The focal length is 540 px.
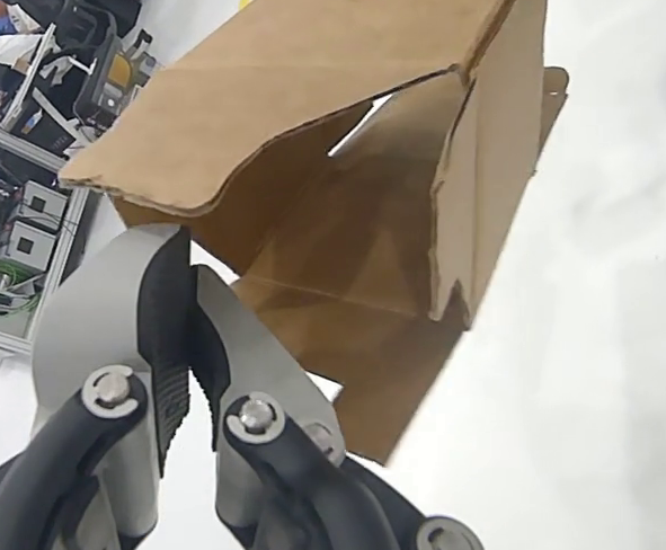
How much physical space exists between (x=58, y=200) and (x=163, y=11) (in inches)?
63.33

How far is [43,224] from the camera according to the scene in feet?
9.338

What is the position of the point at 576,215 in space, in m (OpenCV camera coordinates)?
(0.200, -0.050, 0.515)

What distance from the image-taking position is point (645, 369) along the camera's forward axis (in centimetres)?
44.3

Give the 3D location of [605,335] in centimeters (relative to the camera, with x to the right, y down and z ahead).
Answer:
(20.2, 4.6, 46.7)

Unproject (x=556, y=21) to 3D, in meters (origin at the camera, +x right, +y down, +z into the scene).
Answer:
(0.216, -0.249, 0.593)

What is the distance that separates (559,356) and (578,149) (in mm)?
185

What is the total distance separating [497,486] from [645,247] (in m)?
0.216

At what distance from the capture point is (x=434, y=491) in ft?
1.664

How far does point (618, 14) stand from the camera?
551 mm

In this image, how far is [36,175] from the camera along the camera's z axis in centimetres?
301.4

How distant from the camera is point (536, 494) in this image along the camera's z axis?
45.7cm

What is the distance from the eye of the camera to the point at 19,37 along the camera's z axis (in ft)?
9.899

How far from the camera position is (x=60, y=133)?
117.22 inches

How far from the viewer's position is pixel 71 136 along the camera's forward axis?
299.9cm
